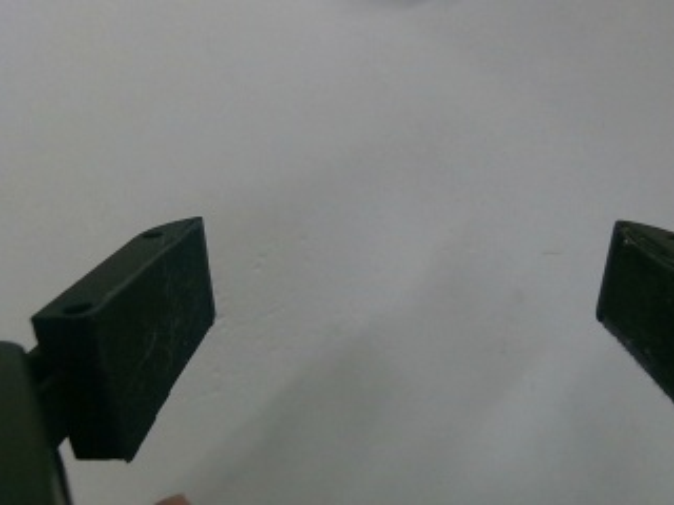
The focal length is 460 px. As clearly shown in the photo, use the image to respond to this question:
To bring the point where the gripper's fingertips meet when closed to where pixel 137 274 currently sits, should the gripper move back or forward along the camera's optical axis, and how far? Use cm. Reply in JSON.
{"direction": "back", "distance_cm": 2.8}

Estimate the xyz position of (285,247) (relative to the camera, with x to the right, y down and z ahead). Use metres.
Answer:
(-0.019, -0.002, 0.171)

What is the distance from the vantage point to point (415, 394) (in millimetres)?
142

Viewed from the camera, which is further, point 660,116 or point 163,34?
point 163,34

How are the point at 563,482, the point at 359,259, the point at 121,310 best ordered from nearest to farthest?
the point at 121,310, the point at 563,482, the point at 359,259

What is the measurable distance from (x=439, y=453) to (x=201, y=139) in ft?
0.503

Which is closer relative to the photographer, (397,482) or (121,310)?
(121,310)

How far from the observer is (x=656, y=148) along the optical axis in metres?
0.192

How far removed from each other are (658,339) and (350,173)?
0.433 feet

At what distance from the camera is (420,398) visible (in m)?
0.141

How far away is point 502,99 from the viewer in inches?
8.25

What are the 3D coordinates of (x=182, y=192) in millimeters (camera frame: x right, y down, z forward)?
(-60, -23, 184)

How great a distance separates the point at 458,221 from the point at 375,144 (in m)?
0.051

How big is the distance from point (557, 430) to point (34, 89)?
0.254m

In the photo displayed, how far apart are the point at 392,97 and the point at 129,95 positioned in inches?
4.69

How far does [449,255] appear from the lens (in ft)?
0.549

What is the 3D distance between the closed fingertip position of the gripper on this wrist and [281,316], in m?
0.065

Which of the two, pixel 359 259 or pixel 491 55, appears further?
pixel 491 55

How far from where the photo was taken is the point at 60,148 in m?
0.197

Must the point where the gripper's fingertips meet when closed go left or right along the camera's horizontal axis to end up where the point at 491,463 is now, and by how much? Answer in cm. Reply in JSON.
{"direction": "right", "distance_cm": 3.1}

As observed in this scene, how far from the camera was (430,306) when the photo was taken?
0.157 m

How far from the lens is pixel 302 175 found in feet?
0.617

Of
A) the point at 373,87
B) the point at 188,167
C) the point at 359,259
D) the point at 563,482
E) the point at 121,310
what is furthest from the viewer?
the point at 373,87

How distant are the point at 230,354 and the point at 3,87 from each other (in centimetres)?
17.1

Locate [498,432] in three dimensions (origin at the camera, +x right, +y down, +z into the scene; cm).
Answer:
(4.9, 5.5, 13.5)

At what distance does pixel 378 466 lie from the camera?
13.1 centimetres

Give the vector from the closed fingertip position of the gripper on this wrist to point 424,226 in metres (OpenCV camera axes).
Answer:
(0.020, -0.006, 0.067)
